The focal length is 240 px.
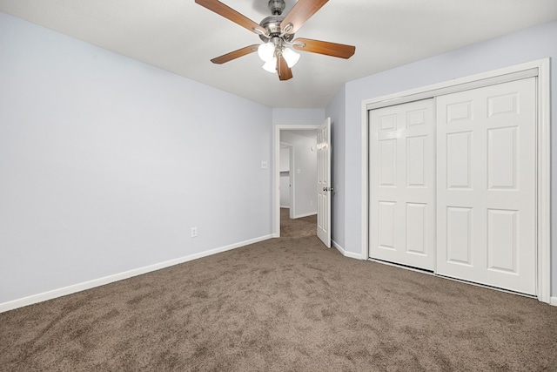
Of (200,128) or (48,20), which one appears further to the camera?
(200,128)

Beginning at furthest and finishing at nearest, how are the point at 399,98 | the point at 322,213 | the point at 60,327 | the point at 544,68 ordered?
the point at 322,213
the point at 399,98
the point at 544,68
the point at 60,327

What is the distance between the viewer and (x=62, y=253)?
2.20m

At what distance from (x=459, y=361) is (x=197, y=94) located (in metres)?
3.64

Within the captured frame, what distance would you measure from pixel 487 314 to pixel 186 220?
318 centimetres

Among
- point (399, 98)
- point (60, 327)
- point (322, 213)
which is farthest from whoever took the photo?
point (322, 213)

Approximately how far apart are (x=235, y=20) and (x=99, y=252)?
8.09ft

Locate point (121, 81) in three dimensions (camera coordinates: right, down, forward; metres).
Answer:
(-1.68, -1.12, 2.57)

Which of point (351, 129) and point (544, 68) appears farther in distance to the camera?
point (351, 129)

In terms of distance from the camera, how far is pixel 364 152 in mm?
3150

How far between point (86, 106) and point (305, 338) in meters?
2.81

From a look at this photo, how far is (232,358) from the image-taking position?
4.60ft

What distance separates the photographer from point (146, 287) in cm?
238

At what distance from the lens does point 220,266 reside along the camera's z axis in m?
2.97

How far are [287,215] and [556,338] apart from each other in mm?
5909

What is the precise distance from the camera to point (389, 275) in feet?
8.69

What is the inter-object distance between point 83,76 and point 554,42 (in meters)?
4.20

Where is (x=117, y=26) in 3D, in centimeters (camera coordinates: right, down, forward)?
(-141, -139, 209)

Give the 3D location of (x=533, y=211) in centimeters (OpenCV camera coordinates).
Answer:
(226, 22, 212)

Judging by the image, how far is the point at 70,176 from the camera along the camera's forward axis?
7.35 ft

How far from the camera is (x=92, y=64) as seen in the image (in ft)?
7.77

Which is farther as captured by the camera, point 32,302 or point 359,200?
point 359,200

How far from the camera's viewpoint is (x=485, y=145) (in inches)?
92.0
